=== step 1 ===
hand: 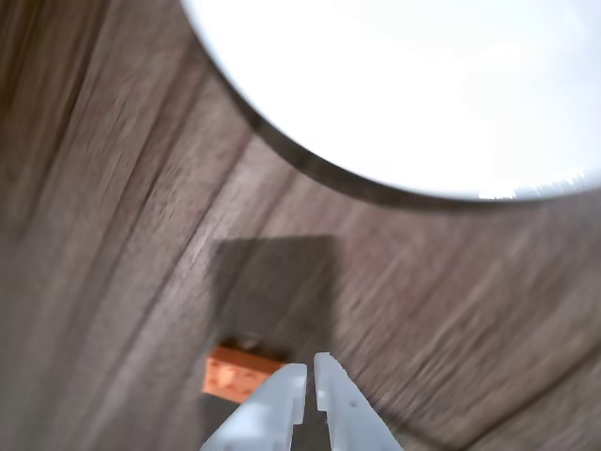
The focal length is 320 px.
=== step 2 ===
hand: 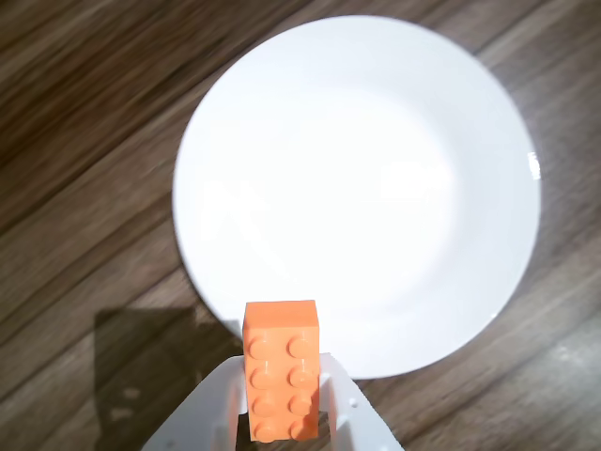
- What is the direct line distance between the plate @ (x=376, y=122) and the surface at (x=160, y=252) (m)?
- 0.146 metres
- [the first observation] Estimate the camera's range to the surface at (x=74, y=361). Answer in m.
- 0.191 metres
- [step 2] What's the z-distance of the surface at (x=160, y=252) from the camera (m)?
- 0.198 metres
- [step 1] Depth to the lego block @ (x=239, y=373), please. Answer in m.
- 0.143 metres
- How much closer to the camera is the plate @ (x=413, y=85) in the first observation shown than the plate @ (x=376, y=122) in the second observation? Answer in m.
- 0.078 metres
